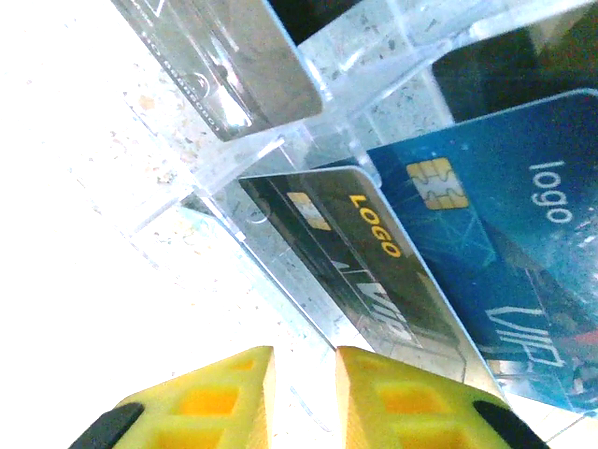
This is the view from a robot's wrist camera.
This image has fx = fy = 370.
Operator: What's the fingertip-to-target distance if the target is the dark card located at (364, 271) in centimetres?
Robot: about 2.9 centimetres
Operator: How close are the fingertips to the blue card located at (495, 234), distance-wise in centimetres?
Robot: about 5.5 centimetres
